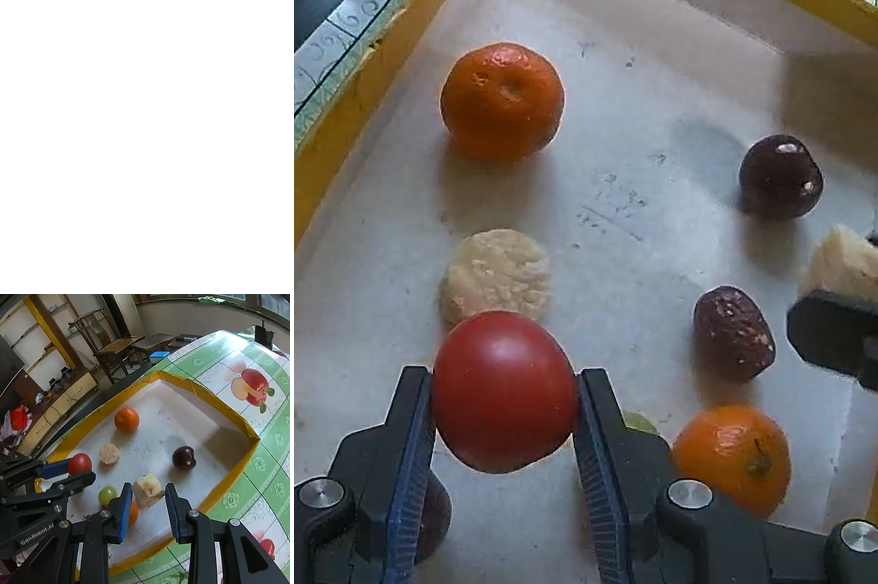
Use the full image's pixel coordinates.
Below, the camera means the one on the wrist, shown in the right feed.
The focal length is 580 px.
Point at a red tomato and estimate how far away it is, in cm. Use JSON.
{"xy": [504, 388], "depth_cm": 10.5}
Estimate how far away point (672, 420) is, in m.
0.163
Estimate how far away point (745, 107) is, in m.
0.205
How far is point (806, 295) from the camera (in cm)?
11.9
